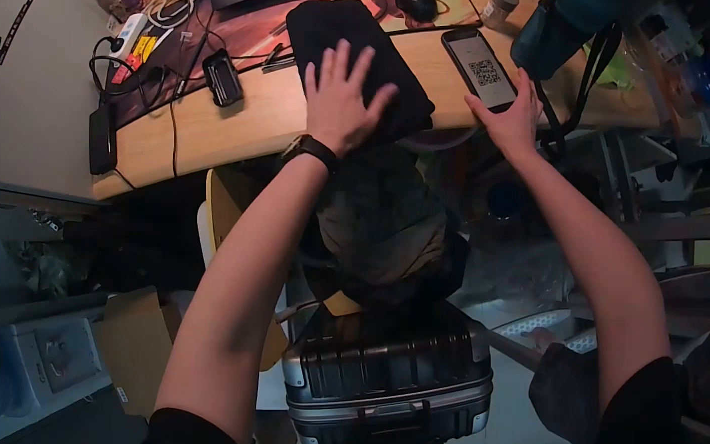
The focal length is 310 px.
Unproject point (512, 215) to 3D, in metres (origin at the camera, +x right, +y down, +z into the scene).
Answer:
(0.592, -0.030, 1.045)

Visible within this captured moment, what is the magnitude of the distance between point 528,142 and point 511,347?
516 millimetres

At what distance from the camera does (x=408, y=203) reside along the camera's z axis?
0.566 metres

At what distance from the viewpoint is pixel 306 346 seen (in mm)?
564

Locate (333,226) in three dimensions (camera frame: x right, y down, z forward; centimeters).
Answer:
(-4.1, 0.8, 57.7)

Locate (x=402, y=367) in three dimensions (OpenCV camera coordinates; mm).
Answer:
(86, 263, 508)

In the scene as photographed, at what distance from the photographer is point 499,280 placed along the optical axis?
1.102 m

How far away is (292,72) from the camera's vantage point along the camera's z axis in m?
0.464

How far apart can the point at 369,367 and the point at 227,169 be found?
0.523m

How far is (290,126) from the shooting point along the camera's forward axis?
47.2 cm

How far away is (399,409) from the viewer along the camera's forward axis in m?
0.488

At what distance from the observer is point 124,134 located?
0.456 meters

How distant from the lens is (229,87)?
0.448m

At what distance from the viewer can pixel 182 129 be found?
453 millimetres

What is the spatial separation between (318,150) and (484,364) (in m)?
0.495
